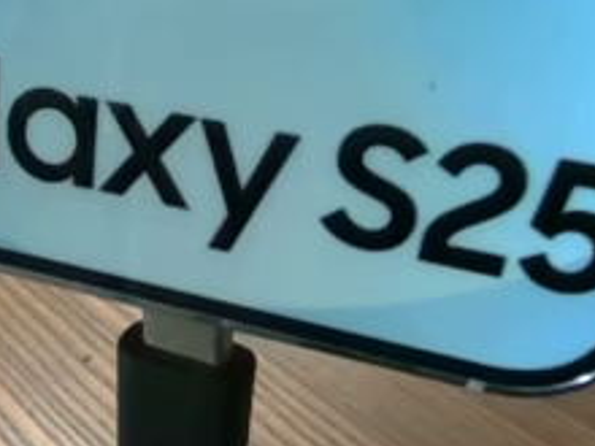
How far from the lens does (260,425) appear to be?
356mm

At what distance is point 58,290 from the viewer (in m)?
0.412

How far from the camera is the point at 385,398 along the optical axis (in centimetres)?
34.1

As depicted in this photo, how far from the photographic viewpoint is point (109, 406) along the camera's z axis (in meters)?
0.386
